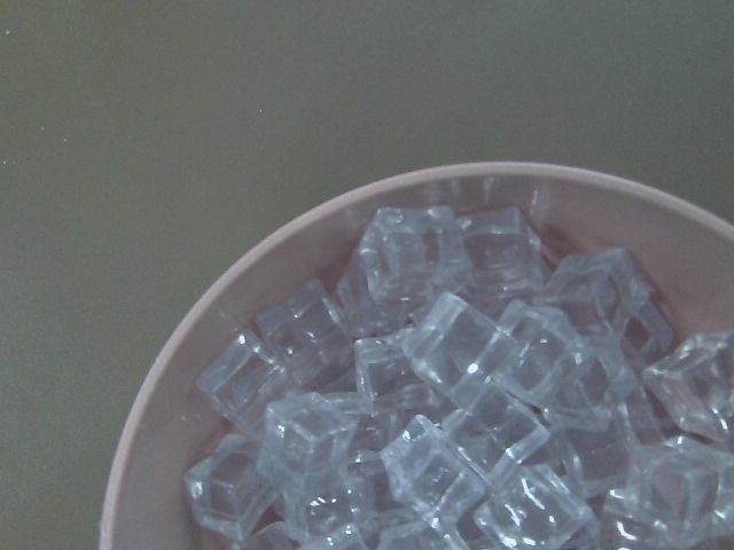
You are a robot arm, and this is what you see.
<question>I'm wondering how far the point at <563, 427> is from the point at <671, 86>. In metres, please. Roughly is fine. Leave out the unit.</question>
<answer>0.16</answer>
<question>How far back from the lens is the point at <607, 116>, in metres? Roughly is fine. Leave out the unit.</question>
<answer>0.23</answer>
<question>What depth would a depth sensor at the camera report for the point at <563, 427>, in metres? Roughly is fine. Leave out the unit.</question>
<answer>0.16</answer>
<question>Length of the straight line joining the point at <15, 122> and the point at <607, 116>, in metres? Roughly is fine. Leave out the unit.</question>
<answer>0.28</answer>
